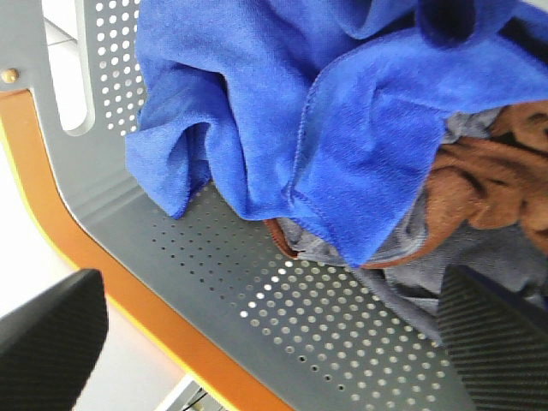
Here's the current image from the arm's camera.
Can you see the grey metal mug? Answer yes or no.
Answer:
No.
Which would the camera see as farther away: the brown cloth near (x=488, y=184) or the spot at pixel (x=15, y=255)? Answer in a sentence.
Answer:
The spot at pixel (x=15, y=255) is farther.
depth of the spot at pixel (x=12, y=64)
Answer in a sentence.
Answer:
It's about 9.9 in away.
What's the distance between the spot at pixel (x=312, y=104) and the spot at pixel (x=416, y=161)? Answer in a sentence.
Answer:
It's about 3.3 in.
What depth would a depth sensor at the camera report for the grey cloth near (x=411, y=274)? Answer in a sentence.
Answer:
The grey cloth near (x=411, y=274) sits about 11.7 in away.
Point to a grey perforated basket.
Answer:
(x=257, y=282)
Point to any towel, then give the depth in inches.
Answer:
(x=360, y=128), 10.7 in
